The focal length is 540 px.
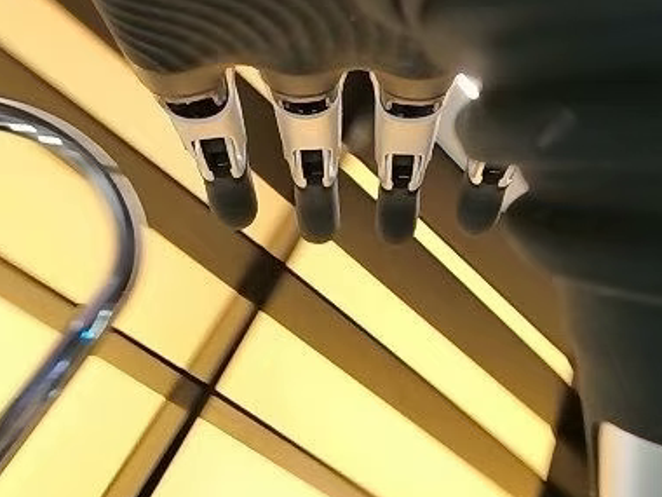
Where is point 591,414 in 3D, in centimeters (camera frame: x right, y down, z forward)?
(4.2, 2.6, 8.4)

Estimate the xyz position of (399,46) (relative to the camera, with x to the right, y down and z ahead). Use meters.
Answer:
(0.011, -0.030, 0.091)

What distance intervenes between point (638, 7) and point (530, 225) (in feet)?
0.089

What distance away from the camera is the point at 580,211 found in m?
0.068

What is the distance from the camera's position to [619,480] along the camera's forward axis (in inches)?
3.30

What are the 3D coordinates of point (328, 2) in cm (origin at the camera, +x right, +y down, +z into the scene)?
(0.0, -3.4, 8.4)

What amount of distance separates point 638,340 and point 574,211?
0.064 ft

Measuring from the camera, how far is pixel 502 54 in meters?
0.065

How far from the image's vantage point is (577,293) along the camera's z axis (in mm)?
74

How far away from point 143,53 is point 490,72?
0.208 feet

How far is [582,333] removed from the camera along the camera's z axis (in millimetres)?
78

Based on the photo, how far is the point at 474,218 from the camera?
0.772ft

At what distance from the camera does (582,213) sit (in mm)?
67

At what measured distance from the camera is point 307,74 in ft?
0.327

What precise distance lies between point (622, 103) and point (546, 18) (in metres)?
0.011

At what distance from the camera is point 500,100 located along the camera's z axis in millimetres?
68
